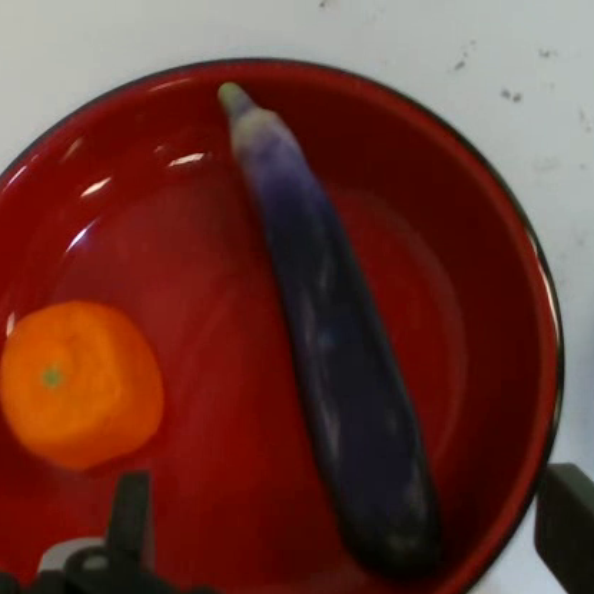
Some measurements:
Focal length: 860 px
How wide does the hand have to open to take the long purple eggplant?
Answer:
3 centimetres.
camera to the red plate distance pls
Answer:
39 centimetres.
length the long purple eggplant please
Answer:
18 centimetres.
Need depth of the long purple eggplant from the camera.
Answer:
32 centimetres.
